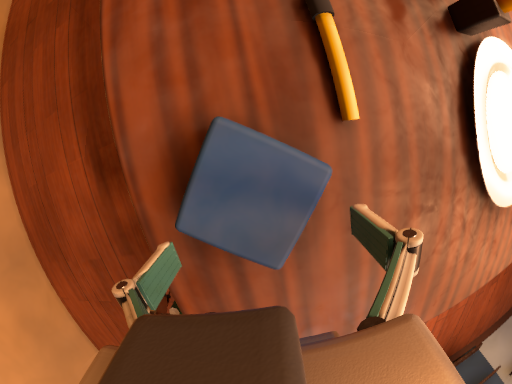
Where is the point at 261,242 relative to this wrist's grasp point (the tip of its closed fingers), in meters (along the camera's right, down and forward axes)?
(0.000, 0.003, 0.004)

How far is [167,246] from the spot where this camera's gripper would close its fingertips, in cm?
7.5

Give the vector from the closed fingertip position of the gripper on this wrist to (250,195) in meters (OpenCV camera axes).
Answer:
(-0.008, -0.035, -0.005)

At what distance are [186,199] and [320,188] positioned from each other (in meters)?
0.10

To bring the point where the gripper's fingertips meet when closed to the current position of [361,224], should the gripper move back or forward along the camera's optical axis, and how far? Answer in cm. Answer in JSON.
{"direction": "back", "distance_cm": 2.8}

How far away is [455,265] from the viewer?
222mm

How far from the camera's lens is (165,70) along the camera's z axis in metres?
0.17

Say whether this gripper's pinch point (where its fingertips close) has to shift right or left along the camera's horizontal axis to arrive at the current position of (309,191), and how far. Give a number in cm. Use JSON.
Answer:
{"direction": "right", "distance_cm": 3.6}

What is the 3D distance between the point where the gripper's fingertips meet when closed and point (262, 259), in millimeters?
21

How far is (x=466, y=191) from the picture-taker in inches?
7.61

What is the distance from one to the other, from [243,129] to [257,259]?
10.4 cm

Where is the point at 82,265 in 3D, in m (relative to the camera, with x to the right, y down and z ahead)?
(-1.235, 0.523, 1.163)

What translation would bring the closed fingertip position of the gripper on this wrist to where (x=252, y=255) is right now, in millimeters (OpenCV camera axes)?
(-7, 15, 7)

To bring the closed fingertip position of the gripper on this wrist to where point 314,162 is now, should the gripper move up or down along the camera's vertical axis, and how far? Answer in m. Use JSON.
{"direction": "up", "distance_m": 0.059}

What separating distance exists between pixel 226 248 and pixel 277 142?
93 mm

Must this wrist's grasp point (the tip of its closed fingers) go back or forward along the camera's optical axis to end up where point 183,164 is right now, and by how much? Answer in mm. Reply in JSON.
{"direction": "forward", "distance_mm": 25}

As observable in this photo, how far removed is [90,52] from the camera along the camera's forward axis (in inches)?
32.18

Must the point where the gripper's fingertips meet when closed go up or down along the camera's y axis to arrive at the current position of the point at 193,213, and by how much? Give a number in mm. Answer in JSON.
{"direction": "up", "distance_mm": 20}

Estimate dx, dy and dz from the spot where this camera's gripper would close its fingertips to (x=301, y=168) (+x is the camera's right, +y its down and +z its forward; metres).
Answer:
(0.029, -0.054, -0.011)

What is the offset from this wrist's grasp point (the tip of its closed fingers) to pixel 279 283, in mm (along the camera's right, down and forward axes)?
(21, 62, 55)
